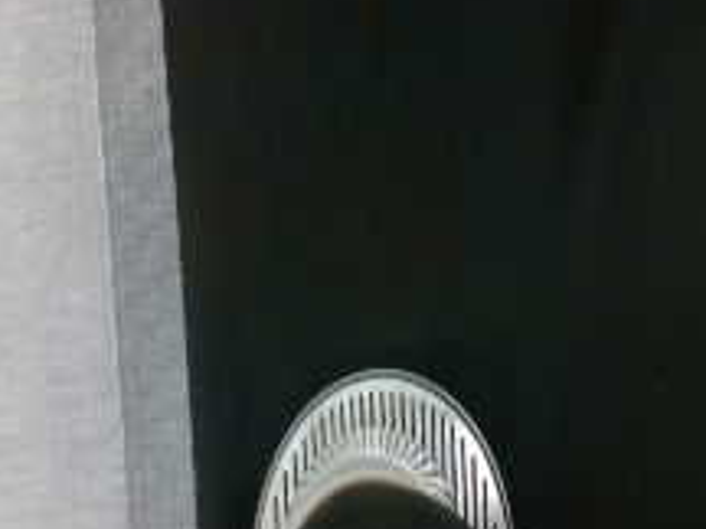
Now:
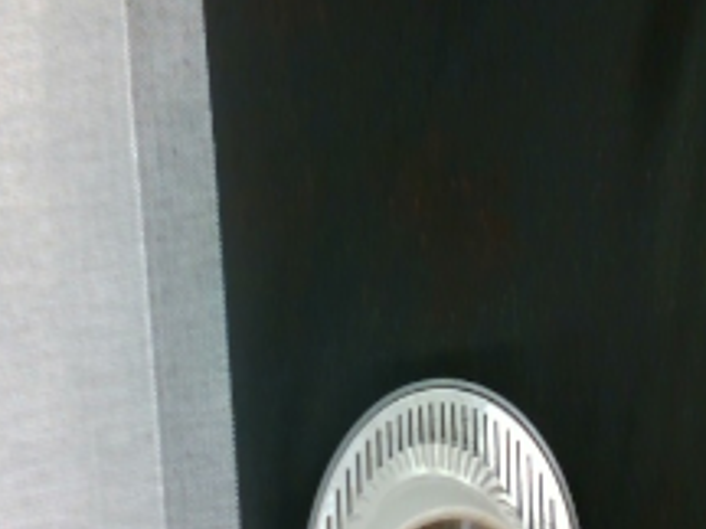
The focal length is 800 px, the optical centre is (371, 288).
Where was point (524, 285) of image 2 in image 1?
[455, 285]
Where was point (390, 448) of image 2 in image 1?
[333, 433]
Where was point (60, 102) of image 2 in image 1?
[36, 129]
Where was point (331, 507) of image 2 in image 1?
[279, 488]
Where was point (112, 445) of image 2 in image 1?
[80, 438]
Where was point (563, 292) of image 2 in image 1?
[491, 291]
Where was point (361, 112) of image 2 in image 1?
[305, 132]
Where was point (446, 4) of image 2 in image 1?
[380, 35]
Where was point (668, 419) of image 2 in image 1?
[589, 406]
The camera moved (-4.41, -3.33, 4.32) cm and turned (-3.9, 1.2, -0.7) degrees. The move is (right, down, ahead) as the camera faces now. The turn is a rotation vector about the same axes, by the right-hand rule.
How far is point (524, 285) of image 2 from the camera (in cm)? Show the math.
Match in image 1: (455, 285)
Lens distortion: small
Without the rotation = (455, 285) rotated by (3.9, -1.2, 0.7) degrees = (439, 231)
Disparity in x = 439 - 524 = -85 px
Pixels from centre = 439 - 371 = 68 px
Depth = (focal length * move right - pixels from centre * move ahead) / disparity = (800 * (-4.41) - 68 * 4.32) / (-85) = (-3528 - 293.76) / (-85) = -3821.76 / (-85) = 45.0 cm
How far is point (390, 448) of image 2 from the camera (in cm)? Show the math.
Match in image 1: (333, 433)
Lens distortion: small, but non-square pixels can throw off triangulation
Depth by eye ≈ 42.6 cm
